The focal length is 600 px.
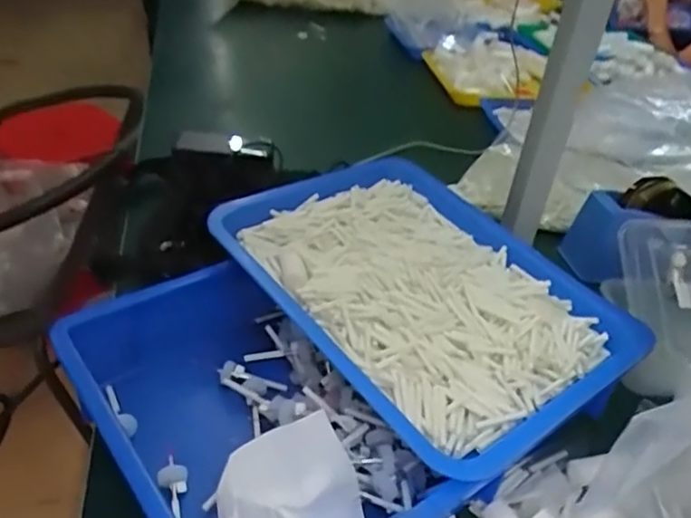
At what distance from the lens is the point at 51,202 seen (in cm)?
74.2

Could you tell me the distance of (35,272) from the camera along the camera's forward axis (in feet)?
3.077

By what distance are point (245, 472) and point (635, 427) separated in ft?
0.806

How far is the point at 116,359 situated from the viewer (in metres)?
0.485

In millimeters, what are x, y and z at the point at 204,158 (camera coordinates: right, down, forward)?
(-164, -117, 695)

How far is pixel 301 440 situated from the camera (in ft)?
1.310

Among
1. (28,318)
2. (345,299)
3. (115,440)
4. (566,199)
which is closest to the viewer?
(115,440)

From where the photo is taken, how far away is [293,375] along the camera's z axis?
507 millimetres

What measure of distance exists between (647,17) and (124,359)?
1.675 metres

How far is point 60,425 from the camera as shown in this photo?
106.8cm

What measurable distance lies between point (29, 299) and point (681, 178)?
961 mm

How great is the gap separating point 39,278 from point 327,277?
2.107ft

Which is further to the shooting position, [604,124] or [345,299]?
[604,124]

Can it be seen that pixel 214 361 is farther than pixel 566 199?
No

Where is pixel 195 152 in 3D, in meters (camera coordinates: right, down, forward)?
(-0.174, -0.123, 0.694)

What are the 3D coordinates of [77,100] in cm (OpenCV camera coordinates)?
(-46.2, -27.3, 103.6)

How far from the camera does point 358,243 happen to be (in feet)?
1.761

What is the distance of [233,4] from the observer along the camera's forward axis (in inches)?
41.25

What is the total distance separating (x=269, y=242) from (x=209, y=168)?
0.214 m

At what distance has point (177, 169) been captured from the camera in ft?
2.307

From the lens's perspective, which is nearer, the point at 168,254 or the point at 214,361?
the point at 214,361

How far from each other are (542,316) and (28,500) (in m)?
1.007

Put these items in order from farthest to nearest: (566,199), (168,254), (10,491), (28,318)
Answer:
(10,491)
(28,318)
(566,199)
(168,254)
